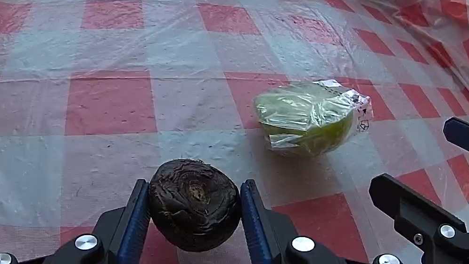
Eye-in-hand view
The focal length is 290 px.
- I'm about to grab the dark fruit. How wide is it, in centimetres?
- It measures about 4.0 centimeters.
